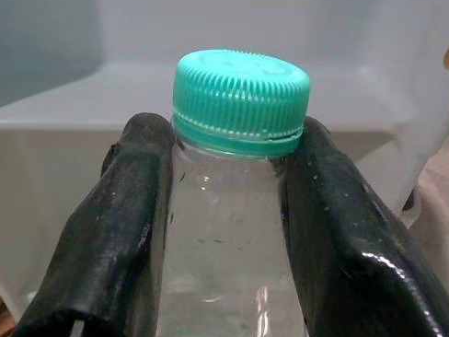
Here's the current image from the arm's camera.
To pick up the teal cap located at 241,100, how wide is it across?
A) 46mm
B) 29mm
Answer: B)
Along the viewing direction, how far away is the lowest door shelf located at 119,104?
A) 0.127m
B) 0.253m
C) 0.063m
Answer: B)
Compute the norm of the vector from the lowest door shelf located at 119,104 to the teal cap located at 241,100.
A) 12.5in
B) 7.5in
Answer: B)
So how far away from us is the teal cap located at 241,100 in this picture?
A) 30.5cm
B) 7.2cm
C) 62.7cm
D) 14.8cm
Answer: B)
